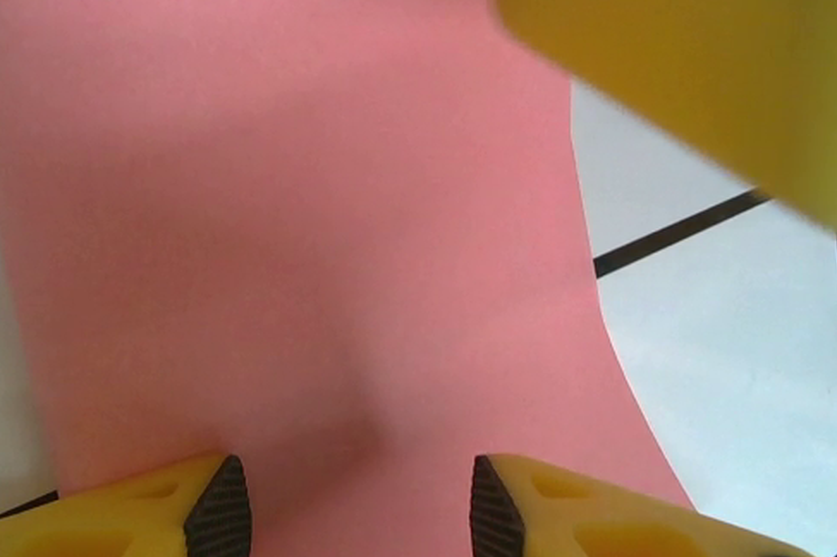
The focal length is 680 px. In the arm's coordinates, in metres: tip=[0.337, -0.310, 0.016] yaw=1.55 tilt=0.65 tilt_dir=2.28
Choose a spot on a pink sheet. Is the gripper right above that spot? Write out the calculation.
Pink sheet: at (281, 215)
Where the gripper would land: (332, 467)
Error right in the image ≈ -0.008 m
Error up in the image ≈ 0.037 m
Image right, in the arm's axes = (cos(yaw), sin(yaw)) = (cos(1.55), sin(1.55)) = (0.021, 1.000)
Image up, in the arm's axes = (-sin(yaw), cos(yaw)) = (-1.000, 0.021)
Move = error right * image right + error up * image up = -0.008 * (0.021, 1.000) + 0.037 * (-1.000, 0.021) = (-0.037, -0.007) m
Goal = tip + move = (0.337, -0.310) + (-0.037, -0.007) = (0.300, -0.317) m
Length of the move = sqrt((-0.037)^2 + (-0.007)^2) = 0.038 m
Lined up (within 0.02 m)? 0.038 >= 0.02, so no
